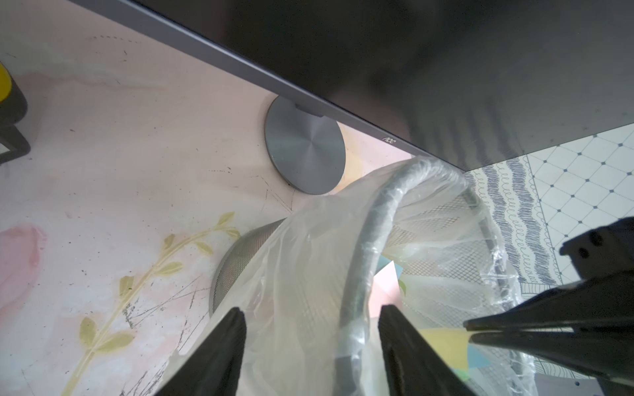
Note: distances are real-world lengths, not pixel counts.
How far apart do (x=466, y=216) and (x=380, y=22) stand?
171 millimetres

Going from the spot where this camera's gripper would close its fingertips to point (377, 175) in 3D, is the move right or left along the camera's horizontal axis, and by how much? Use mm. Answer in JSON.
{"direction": "right", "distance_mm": 42}

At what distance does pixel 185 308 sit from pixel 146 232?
99 mm

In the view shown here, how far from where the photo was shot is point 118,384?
226 mm

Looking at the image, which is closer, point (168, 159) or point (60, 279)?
point (60, 279)

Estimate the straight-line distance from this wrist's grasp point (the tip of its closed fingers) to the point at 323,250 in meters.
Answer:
0.032

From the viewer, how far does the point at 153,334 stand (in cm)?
25.0

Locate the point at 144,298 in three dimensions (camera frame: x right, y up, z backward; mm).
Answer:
(-191, -112, -251)

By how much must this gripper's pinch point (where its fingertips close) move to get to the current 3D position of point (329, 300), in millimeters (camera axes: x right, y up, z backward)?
(7, 6, -3)

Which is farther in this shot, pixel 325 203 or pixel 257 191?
pixel 257 191

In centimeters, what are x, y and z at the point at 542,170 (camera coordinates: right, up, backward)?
(57.8, 5.2, -55.8)

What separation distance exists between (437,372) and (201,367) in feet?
0.219

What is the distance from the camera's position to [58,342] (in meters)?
0.208

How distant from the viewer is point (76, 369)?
0.692 ft

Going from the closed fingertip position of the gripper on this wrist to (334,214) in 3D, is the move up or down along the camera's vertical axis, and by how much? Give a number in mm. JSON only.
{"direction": "up", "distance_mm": 39}

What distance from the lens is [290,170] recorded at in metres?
0.397

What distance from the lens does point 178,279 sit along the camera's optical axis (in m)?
0.275

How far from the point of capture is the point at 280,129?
400 mm

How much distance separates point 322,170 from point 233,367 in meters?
0.380

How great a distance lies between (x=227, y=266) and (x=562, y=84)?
16.09 inches

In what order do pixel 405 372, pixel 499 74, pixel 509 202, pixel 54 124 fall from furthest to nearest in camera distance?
pixel 509 202 > pixel 54 124 > pixel 499 74 > pixel 405 372

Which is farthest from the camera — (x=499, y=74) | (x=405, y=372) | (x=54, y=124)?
(x=54, y=124)

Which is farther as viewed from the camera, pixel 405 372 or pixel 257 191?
pixel 257 191

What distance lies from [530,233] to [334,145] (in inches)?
22.82

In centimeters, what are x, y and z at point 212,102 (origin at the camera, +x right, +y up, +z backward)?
(-15.5, 13.0, -34.2)

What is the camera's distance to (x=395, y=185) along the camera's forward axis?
0.121 m

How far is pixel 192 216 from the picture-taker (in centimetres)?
29.7
